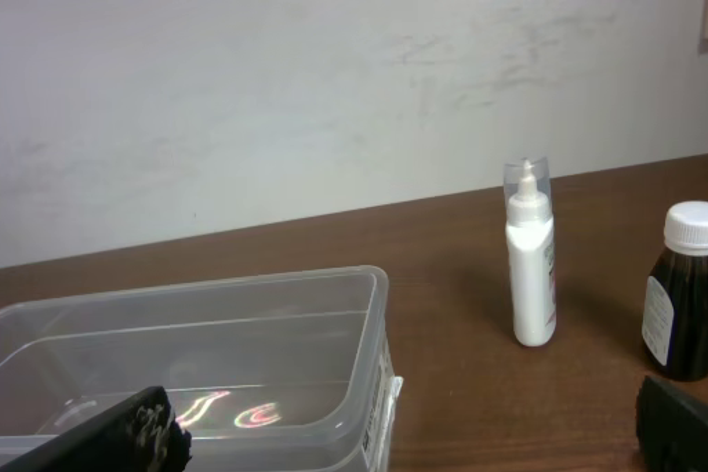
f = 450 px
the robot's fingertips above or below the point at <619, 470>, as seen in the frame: above
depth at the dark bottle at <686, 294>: 0.259m
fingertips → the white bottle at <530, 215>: 0.225m
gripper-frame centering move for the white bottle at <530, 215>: 0.092m right, then 0.031m down
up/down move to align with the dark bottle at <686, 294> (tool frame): 0.062m down
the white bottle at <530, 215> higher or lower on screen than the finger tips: higher
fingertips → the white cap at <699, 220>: 0.232m
